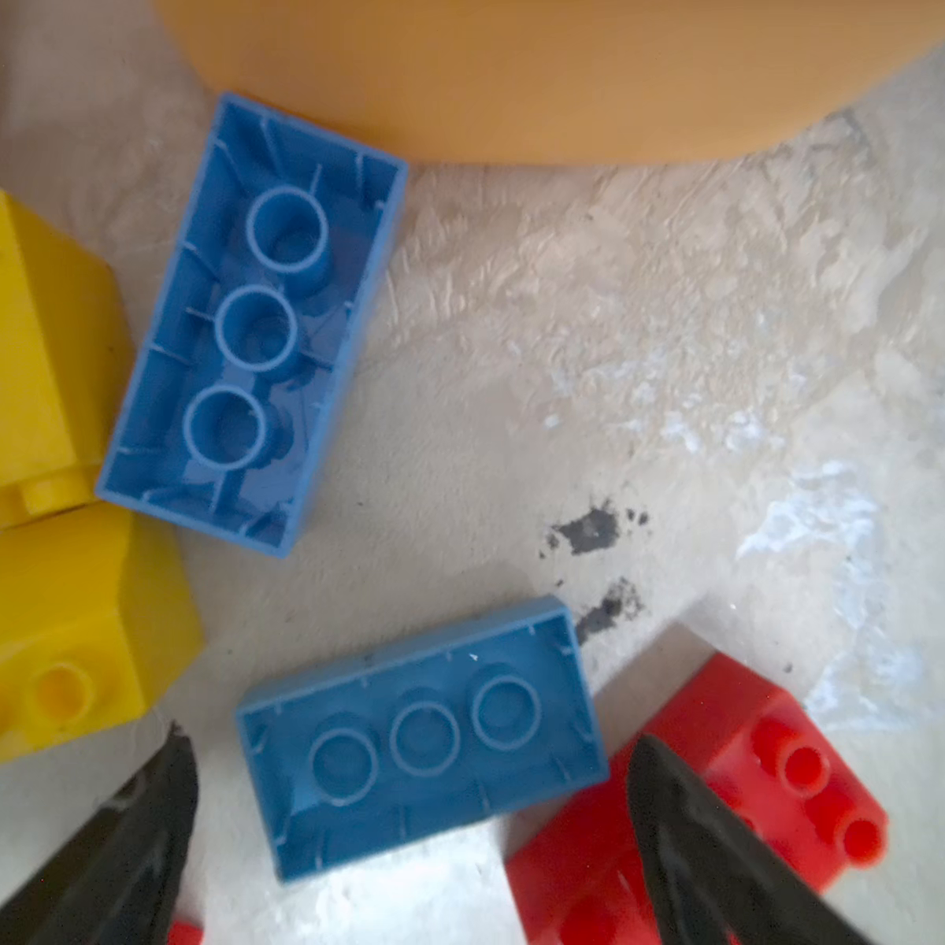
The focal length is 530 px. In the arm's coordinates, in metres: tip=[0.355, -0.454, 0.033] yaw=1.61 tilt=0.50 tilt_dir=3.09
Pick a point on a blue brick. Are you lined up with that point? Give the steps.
Blue brick: at (443, 730)
Where the gripper would land: (405, 744)
Offset right in the picture: about 0.007 m
Offset up in the picture: about 0.003 m
Picture right, in the arm's axes = (cos(yaw), sin(yaw)) = (cos(1.61), sin(1.61)) = (-0.039, 0.999)
Picture up, in the arm's axes = (-sin(yaw), cos(yaw)) = (-0.999, -0.039)
Move = offset right * picture right + offset up * picture up = 0.007 * (-0.039, 0.999) + 0.003 * (-0.999, -0.039) = (-0.003, 0.007) m
Target = tip + move = (0.355, -0.454) + (-0.003, 0.007) = (0.352, -0.447) m
Length of the move = sqrt((-0.003)^2 + 0.007^2) = 0.008 m
Lined up (within 0.02 m)? 0.008 < 0.02, so yes
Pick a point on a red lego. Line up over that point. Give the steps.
Red lego: at (732, 723)
Where the gripper would land: (405, 744)
Offset right in the picture: about 0.060 m
Offset up in the picture: about 0.005 m
Picture right, in the arm's axes = (cos(yaw), sin(yaw)) = (cos(1.61), sin(1.61)) = (-0.039, 0.999)
Picture up, in the arm's axes = (-sin(yaw), cos(yaw)) = (-0.999, -0.039)
Move = offset right * picture right + offset up * picture up = 0.060 * (-0.039, 0.999) + 0.005 * (-0.999, -0.039) = (-0.007, 0.060) m
Target = tip + move = (0.355, -0.454) + (-0.007, 0.060) = (0.348, -0.394) m
Length of the move = sqrt((-0.007)^2 + 0.060^2) = 0.060 m
Lined up before the move (within 0.02 m)? 0.060 >= 0.02, so no
